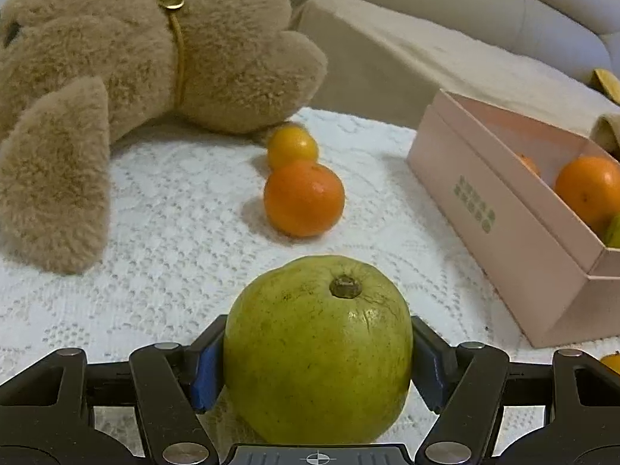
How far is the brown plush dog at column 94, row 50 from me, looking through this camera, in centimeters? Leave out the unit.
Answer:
18
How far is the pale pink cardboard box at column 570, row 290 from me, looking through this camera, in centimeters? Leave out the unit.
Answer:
19
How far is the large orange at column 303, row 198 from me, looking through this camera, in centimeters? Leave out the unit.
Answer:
22
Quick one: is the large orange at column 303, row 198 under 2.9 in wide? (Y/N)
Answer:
Y.
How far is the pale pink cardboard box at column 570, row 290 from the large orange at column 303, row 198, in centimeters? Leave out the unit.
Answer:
14
